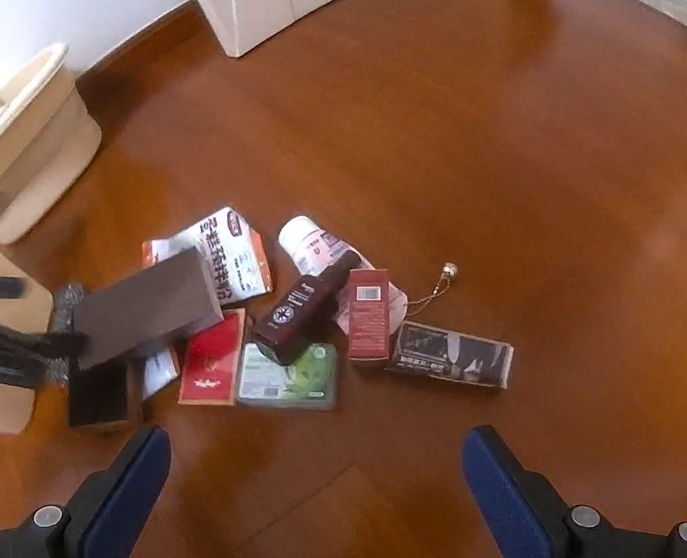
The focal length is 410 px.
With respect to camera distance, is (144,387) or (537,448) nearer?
(537,448)

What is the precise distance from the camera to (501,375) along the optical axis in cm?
29.0

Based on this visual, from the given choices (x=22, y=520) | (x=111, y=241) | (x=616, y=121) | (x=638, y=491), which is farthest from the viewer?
(x=111, y=241)

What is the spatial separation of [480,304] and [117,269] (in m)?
0.410

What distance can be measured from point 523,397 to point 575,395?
0.144 ft

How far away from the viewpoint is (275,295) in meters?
0.378

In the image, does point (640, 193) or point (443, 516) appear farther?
point (640, 193)

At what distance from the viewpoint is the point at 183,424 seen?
1.084ft

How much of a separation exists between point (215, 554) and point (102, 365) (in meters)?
0.189

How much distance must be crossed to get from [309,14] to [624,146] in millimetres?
622

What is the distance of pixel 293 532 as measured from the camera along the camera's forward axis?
0.265 metres

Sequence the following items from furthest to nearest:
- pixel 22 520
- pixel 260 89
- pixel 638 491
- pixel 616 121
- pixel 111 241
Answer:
pixel 260 89 → pixel 111 241 → pixel 616 121 → pixel 22 520 → pixel 638 491

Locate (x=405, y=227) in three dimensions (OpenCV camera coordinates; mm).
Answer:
(59, -49, 388)

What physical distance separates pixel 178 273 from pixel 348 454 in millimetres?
209

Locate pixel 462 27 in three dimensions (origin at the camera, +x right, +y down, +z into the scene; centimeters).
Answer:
(19.9, -42.0, 57.0)

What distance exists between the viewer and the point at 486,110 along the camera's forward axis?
1.485ft

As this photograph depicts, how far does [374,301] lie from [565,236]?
196mm

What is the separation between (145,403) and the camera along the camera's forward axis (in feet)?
1.136

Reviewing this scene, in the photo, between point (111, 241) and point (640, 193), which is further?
point (111, 241)

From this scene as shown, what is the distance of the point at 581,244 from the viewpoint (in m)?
0.338

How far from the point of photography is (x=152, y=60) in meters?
0.755

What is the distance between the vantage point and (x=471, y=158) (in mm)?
416

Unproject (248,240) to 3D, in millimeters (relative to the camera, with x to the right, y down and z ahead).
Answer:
(-90, -37, 383)
